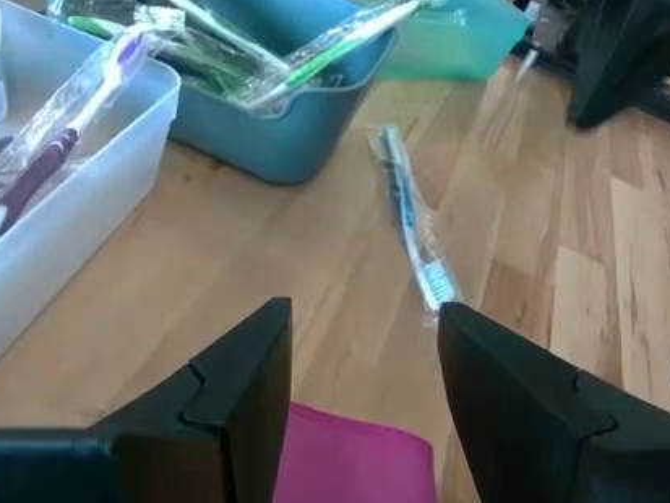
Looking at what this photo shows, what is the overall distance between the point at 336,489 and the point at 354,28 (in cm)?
28.5

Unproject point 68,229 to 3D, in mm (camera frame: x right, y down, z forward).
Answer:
(-113, -9, 218)

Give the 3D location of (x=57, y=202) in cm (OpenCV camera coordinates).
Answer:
(-10.7, -1.9, 19.9)

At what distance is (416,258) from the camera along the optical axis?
31.6cm

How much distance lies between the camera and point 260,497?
0.255 ft

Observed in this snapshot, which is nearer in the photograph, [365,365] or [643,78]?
[643,78]

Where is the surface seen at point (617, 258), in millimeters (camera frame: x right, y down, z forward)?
(205, 5, 387)

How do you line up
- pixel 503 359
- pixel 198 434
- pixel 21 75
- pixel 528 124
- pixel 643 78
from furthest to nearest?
1. pixel 528 124
2. pixel 21 75
3. pixel 643 78
4. pixel 503 359
5. pixel 198 434

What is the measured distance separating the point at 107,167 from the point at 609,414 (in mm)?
219

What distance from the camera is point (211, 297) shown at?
0.256 meters

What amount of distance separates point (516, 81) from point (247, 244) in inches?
16.45

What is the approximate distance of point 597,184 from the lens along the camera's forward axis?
46.2 centimetres

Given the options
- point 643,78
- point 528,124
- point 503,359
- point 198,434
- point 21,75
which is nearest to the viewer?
point 198,434

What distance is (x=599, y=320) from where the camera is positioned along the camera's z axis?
332 mm

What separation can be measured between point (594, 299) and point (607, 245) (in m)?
0.071

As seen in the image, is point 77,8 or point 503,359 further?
point 77,8

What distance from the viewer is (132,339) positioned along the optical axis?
0.228 m

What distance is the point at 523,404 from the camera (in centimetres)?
7.2

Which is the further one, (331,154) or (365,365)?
(331,154)

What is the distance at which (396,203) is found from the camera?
0.356 meters

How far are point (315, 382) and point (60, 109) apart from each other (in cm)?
16.7

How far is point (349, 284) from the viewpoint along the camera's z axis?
29.0 centimetres

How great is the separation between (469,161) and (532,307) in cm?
14.9
